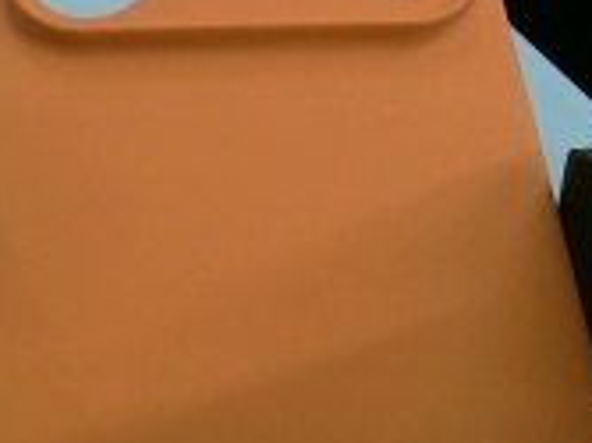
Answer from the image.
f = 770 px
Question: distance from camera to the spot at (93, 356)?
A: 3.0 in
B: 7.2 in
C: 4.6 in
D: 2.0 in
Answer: A

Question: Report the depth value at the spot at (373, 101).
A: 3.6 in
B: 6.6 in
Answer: A

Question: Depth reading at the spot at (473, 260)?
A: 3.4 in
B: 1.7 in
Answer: A

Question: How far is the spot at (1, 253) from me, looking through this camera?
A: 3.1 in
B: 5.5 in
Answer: A

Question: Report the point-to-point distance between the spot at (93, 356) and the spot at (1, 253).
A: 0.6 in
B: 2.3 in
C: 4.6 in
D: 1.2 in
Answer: A

